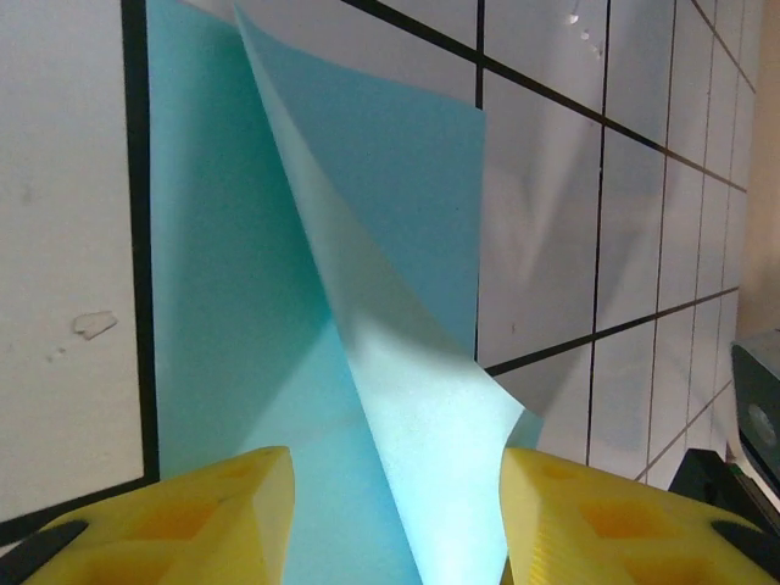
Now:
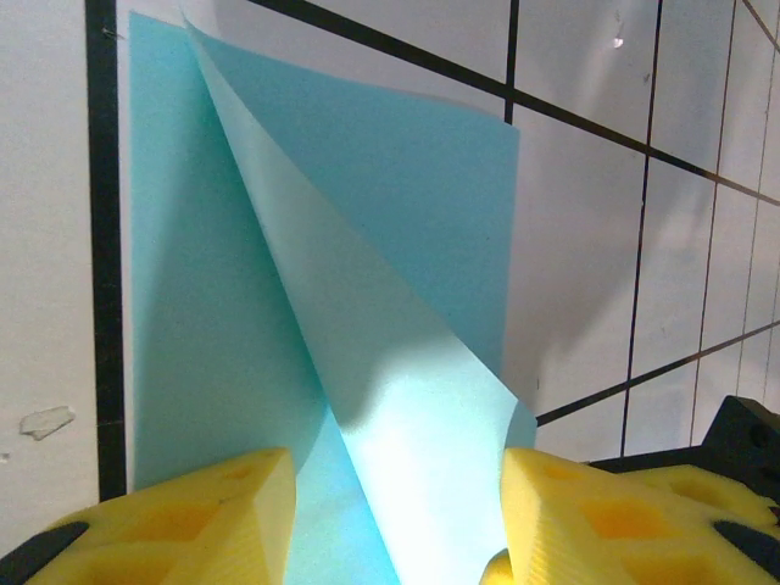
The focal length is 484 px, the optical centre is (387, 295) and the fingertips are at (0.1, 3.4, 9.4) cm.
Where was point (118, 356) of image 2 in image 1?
[148, 274]
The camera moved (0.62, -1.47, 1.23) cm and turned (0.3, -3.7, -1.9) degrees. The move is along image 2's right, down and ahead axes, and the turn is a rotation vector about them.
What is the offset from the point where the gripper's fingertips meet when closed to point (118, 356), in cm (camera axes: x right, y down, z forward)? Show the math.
Same point in image 1: (148, 274)
Lens distortion: small
With the camera's turn undone = (148, 274) rotated by (-0.3, 3.7, 1.9) degrees = (187, 270)
Disparity in y = 270 - 356 = -86 px
Pixels from centre = 270 - 295 = -25 px
Depth = (focal length * move down - pixels from centre * move ahead) / disparity = (484 * (-1.47) - (-25) * 1.23) / (-86) = (-711.48 - (-30.75)) / (-86) = -680.73 / (-86) = 7.9 cm
Right of the camera = (x - centre x) * depth / focal length = (118 - 387) * 7.9 / 484 = -4.4 cm
Down from the camera = (y - centre y) * depth / focal length = (356 - 295) * 7.9 / 484 = 1.0 cm
From the fingertips = (right, down, depth) - fingertips = (-4.4, 1.0, 7.9) - (0.1, 3.4, 9.4) = (-4.5, -2.4, -1.5) cm
Would the fingertips close on that exact spot? no
